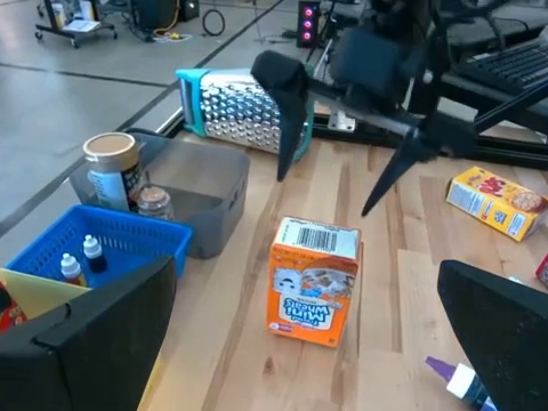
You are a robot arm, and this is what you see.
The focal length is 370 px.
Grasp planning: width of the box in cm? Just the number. 7.2
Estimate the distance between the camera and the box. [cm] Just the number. 31.3
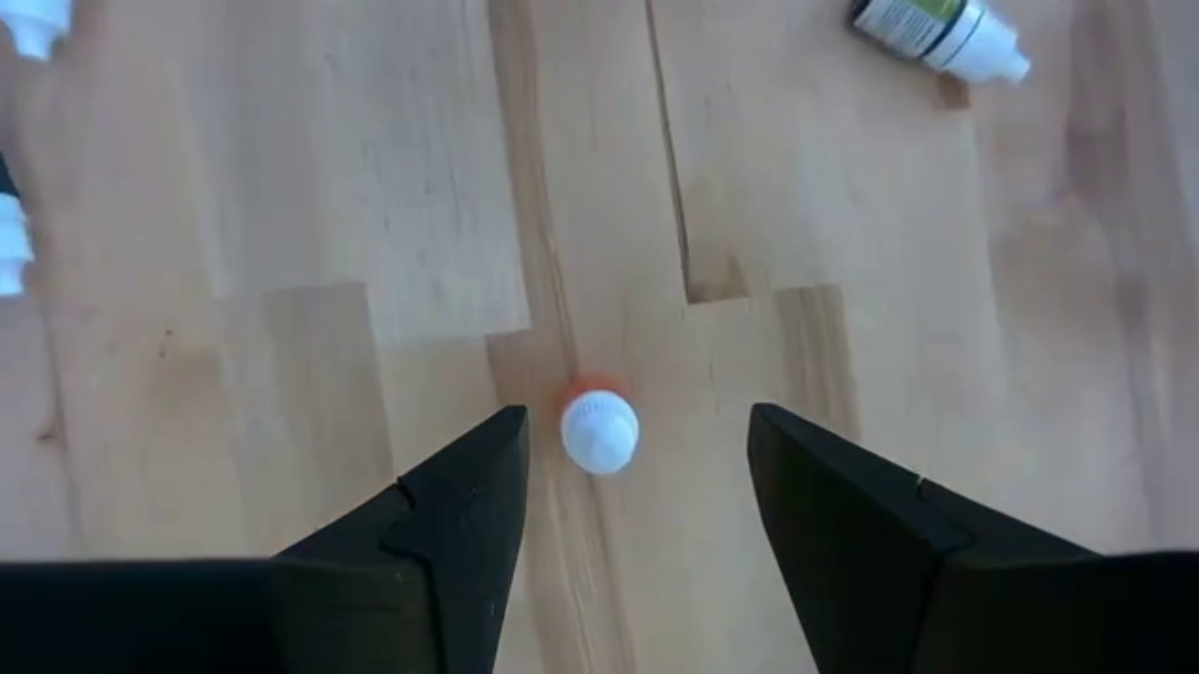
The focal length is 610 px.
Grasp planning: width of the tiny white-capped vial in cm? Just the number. 1.7
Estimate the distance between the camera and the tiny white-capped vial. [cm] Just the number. 12.8
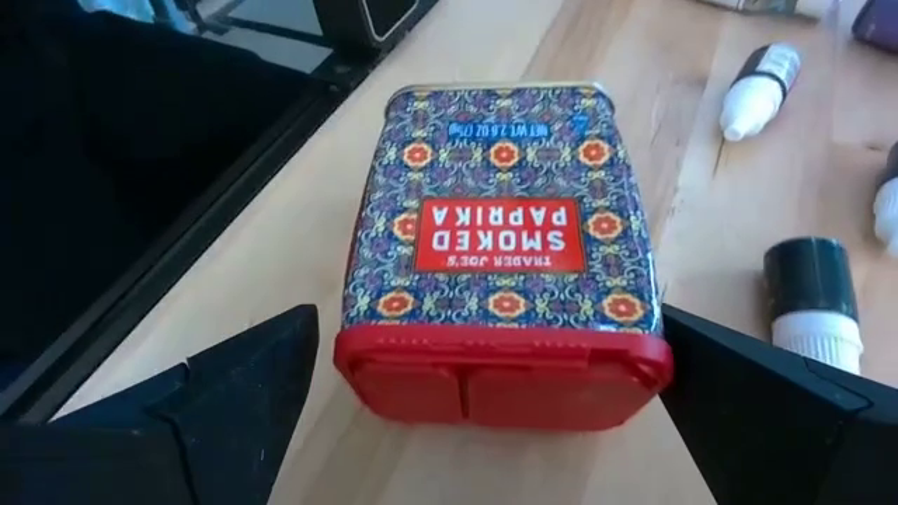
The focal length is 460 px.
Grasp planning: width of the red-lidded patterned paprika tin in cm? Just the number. 6.4
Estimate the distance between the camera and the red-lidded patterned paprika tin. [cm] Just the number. 9.8
